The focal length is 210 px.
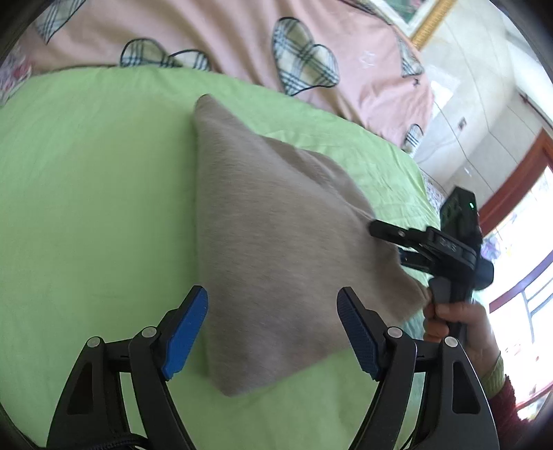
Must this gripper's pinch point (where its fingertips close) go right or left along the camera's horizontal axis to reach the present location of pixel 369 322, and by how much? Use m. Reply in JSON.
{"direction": "right", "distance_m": 0.042}

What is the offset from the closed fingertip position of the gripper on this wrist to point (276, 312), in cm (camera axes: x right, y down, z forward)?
(0.3, 1.8, 0.4)

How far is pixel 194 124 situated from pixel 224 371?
29.4cm

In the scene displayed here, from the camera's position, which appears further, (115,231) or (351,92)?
(351,92)

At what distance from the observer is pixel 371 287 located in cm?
19.2

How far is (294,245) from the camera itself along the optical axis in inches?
6.48

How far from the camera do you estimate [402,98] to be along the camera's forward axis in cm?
51.0

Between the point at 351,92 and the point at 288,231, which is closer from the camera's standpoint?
the point at 288,231

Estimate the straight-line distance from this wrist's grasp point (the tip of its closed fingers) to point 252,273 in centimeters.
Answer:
1.8

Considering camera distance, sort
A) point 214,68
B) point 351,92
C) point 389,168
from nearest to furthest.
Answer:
point 214,68 < point 351,92 < point 389,168

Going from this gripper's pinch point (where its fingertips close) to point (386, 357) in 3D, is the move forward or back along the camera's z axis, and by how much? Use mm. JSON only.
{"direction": "back", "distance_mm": 69}

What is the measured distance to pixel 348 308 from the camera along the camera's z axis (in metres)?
0.09

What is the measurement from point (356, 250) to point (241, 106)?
1.043 ft

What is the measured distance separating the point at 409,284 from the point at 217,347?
0.19 metres

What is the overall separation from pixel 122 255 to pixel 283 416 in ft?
0.60

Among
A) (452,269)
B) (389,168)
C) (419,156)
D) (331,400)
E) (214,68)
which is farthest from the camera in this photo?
(419,156)

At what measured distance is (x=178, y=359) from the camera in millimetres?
68

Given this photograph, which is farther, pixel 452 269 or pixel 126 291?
pixel 452 269

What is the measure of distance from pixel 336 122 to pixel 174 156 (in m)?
0.43

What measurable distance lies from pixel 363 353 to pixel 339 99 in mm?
556

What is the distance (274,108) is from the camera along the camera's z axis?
38.3 cm

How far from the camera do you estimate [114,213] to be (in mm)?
153

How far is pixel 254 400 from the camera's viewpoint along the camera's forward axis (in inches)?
4.83

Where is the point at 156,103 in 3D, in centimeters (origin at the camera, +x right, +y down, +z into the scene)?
(-17.5, -19.6, 24.4)

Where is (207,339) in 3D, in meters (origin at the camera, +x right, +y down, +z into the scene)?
(-0.042, 0.069, 0.122)

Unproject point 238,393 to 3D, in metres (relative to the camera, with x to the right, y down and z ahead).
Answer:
(-0.022, 0.103, 0.108)

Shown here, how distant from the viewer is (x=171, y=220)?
7.12 inches
